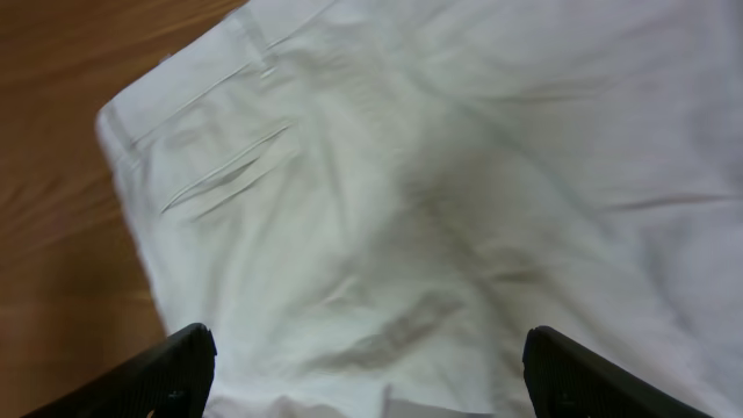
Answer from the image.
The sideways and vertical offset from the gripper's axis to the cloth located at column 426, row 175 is 41 mm right and 22 mm down.
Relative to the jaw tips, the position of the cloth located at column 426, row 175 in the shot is higher.
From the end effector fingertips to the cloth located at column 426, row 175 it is 193 mm.
